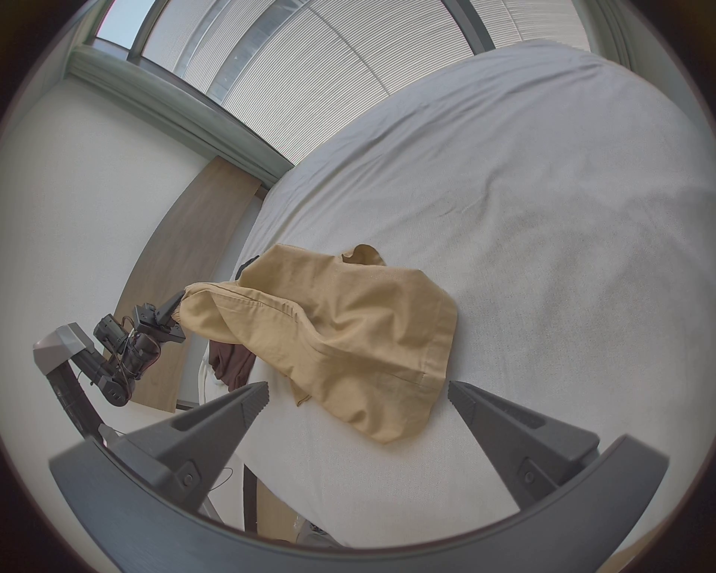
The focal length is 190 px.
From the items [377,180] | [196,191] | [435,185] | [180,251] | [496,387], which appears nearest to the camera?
[496,387]

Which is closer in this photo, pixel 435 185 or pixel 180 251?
pixel 435 185

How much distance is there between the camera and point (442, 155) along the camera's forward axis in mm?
297

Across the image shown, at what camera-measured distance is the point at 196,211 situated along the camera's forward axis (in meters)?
0.87

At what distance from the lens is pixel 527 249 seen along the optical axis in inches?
6.28

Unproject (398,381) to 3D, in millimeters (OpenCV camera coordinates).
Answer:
(36, 83, 156)

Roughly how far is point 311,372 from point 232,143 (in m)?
1.44

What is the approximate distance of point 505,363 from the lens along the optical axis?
14.0 centimetres

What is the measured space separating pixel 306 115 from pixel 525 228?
1349 millimetres

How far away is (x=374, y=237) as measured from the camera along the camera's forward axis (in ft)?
1.06

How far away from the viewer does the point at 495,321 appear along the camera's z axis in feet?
0.53

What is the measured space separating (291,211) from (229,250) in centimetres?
62.2

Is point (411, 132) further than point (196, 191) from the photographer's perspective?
No

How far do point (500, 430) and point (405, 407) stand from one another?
119 millimetres

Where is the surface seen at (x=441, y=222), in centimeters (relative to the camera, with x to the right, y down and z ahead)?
(11.6, -8.7, 24.6)

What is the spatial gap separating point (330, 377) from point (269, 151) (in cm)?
141.0

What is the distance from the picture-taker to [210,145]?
0.90m

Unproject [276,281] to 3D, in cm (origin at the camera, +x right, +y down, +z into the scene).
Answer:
(-12.6, -0.8, 28.8)

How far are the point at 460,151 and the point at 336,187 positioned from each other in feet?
1.11

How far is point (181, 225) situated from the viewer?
0.80 meters

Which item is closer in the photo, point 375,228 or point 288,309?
point 288,309

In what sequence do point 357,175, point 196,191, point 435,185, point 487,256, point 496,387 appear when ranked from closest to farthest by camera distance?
1. point 496,387
2. point 487,256
3. point 435,185
4. point 357,175
5. point 196,191

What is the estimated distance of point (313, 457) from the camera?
218 millimetres
